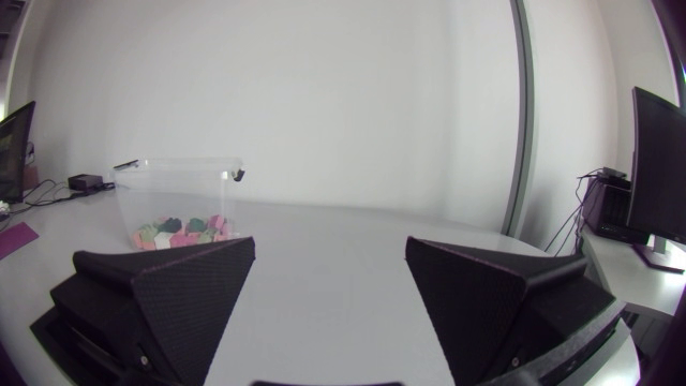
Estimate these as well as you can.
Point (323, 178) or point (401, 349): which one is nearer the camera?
point (401, 349)
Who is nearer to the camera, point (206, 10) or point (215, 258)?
point (215, 258)
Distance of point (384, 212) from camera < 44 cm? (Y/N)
N
